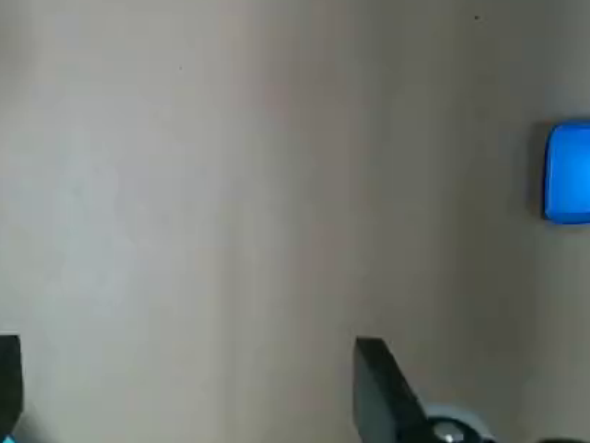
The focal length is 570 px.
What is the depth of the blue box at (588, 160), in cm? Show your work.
Physical span: about 10.2 cm
Edges: (588, 121), (588, 222)
Apparent span = 222 - 121 = 101 px
Distance from the camera = focal length * physical span / apparent span = 570 * 10.2 / 101 = 57.6 cm
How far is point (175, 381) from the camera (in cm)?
62.8
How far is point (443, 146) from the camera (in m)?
0.587
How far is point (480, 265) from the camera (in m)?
0.610
